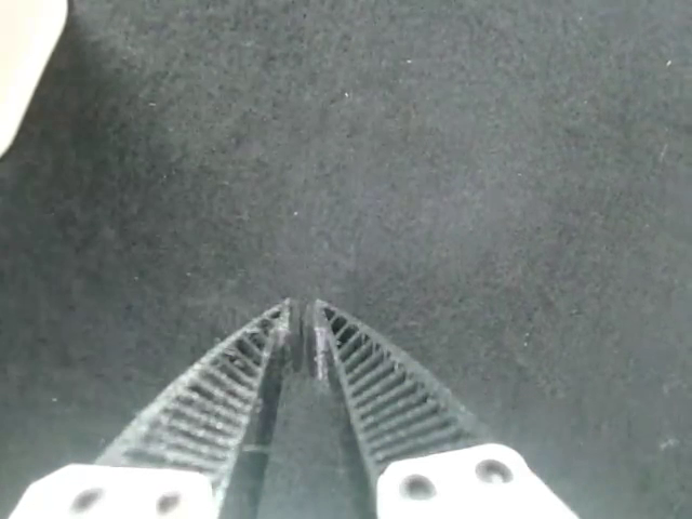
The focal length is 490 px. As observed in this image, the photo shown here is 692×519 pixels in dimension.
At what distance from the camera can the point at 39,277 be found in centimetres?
15.1

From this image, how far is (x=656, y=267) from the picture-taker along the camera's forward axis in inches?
7.14

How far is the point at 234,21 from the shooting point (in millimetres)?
159

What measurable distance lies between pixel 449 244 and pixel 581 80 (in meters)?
0.077

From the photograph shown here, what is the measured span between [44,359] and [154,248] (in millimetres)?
47

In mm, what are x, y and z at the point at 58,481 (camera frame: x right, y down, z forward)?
(-44, 36, 77)

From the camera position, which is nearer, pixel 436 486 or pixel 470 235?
pixel 436 486

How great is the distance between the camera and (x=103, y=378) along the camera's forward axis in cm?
15.3

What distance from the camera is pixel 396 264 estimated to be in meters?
0.167

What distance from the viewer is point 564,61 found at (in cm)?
17.6

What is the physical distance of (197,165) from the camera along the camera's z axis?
0.157 metres

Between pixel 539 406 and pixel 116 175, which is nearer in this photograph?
pixel 116 175

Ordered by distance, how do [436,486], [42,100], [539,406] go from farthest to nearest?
1. [539,406]
2. [42,100]
3. [436,486]

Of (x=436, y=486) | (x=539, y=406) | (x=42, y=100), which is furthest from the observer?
(x=539, y=406)

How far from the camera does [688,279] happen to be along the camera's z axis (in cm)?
18.3

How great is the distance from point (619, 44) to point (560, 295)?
0.308ft

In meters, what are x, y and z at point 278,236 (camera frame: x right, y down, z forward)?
(-0.020, -0.005, 0.160)

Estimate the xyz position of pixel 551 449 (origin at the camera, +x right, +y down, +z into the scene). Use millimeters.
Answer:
(75, 70, 175)

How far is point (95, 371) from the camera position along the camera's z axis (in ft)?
0.502

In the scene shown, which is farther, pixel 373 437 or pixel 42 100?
pixel 42 100

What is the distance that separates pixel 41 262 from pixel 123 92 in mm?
58

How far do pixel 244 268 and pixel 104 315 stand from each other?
45mm

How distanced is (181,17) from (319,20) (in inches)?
1.74
